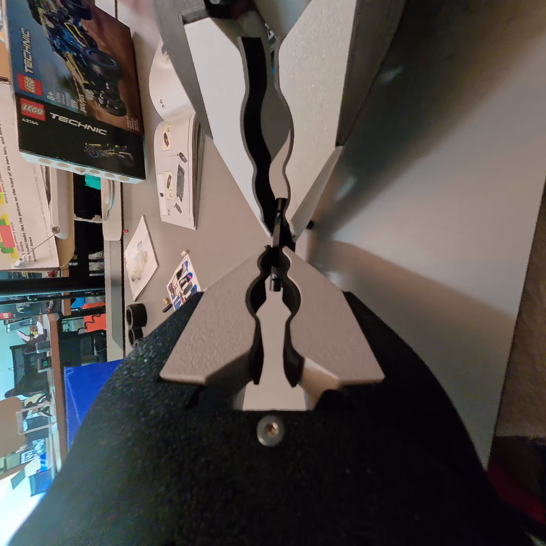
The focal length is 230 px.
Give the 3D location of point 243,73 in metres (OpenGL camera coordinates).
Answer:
(-0.012, 0.079, -0.090)

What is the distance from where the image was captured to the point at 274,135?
0.14 m

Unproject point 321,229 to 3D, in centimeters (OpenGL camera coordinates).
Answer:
(3.4, 3.0, -16.1)

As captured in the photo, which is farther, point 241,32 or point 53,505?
point 241,32

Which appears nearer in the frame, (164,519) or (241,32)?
(164,519)

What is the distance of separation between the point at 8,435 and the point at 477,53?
2.30m

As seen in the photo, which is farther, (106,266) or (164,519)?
(106,266)

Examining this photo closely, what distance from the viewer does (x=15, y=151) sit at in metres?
0.36

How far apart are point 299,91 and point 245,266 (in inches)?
2.94

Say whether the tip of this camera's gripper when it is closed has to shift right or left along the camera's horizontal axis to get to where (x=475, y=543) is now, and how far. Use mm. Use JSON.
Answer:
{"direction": "right", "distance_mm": 32}

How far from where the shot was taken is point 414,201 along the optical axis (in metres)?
0.12

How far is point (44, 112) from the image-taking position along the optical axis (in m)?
0.29

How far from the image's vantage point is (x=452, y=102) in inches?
4.29

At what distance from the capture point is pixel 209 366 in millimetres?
67

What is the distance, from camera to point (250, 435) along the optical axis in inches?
1.94

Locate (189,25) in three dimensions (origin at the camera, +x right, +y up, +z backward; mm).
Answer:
(-32, 95, -87)

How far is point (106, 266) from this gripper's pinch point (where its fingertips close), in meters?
0.62

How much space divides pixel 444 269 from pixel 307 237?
0.278 feet

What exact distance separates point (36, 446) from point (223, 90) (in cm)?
774.4

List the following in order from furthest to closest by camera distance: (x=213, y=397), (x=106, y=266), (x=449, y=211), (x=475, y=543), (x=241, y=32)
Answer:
(x=106, y=266) > (x=449, y=211) > (x=241, y=32) > (x=213, y=397) > (x=475, y=543)

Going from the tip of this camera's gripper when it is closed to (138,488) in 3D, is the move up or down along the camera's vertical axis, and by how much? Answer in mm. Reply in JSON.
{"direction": "down", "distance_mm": 54}

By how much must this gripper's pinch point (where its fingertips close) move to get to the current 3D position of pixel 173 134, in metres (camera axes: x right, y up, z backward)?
(-0.119, 0.150, -0.120)

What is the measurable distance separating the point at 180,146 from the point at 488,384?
0.33m

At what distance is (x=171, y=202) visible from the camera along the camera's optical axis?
30.6cm

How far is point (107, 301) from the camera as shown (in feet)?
2.01

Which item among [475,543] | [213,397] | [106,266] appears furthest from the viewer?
[106,266]

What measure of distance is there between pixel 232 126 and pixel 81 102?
0.36 meters
